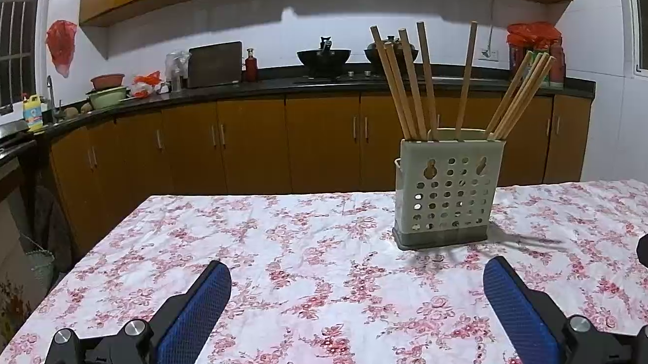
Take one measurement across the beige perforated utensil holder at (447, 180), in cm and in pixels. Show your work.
Actual span ≈ 15.6 cm
Edge pixels: (446, 245), (450, 129)
Span in the image = √((450 − 446)² + (245 − 129)²) = 116 px
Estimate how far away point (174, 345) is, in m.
0.07
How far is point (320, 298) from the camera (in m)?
0.30
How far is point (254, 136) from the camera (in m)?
1.55
